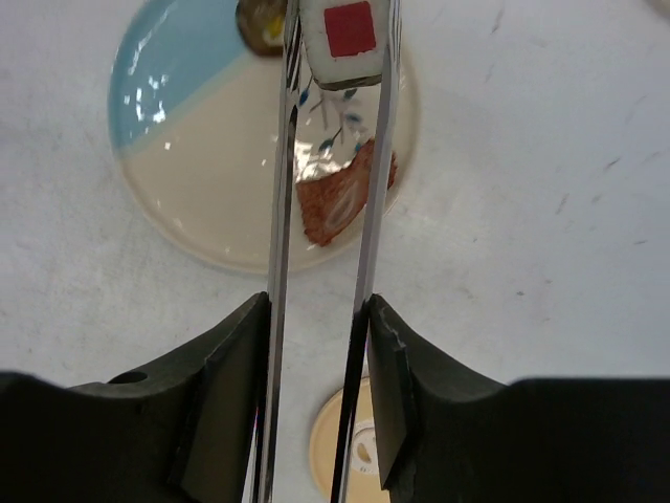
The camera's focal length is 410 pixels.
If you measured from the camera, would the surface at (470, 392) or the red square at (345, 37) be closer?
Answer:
surface at (470, 392)
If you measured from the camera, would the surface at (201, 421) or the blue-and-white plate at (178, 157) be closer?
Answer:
surface at (201, 421)
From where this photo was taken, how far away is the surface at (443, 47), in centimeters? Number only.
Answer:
27.7
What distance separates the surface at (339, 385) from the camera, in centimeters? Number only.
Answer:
30.4
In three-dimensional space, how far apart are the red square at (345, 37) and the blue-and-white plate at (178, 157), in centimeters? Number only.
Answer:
15.8
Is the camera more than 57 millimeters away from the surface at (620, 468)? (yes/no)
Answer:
no
